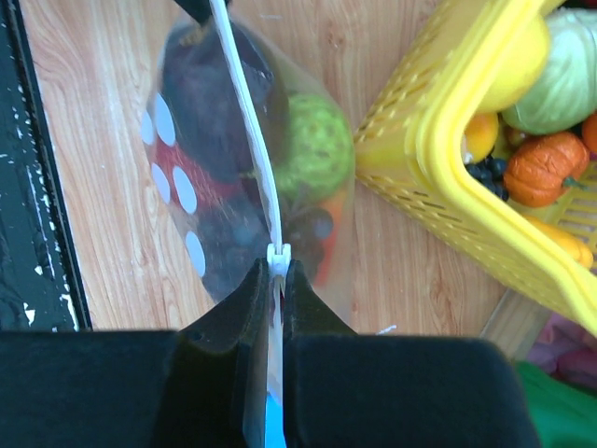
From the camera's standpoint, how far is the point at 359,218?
38.5 cm

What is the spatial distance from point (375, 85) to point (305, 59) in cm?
7.7

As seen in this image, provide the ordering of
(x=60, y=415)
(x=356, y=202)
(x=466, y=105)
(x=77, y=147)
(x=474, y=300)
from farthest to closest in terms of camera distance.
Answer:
1. (x=474, y=300)
2. (x=356, y=202)
3. (x=77, y=147)
4. (x=466, y=105)
5. (x=60, y=415)

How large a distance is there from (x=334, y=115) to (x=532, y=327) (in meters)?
0.33

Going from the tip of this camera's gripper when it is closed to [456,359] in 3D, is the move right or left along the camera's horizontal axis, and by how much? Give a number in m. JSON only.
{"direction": "right", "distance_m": 0.021}

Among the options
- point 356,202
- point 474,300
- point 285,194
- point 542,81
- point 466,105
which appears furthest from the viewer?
point 474,300

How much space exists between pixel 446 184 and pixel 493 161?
281mm

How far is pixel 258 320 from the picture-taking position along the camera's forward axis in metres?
0.09

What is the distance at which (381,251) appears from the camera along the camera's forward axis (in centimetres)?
39.5

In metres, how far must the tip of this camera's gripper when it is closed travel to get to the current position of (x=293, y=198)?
0.07

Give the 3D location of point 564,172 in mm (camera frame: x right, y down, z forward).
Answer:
(254, -47, 338)

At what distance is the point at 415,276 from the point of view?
406 millimetres

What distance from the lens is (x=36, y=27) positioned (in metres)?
0.31

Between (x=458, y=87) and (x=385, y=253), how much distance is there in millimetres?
279

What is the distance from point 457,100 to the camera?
5.18 inches

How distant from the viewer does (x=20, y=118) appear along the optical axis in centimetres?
31.3

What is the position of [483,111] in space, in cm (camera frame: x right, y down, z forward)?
(14.6, -8.5, 27.9)

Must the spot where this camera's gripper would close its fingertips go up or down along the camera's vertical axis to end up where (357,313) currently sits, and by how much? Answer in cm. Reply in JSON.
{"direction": "down", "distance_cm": 8.1}

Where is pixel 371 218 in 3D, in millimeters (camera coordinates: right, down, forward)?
(81, -3, 388)

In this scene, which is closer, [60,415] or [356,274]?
[60,415]

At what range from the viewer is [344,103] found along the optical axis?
0.37 m

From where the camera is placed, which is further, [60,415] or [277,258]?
[277,258]

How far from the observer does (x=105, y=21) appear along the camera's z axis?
12.51 inches

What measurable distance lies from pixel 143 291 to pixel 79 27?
0.24 metres

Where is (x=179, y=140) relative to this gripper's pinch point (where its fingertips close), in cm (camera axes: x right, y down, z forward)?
(-5.6, -6.3, 4.4)

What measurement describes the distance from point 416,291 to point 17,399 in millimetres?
416
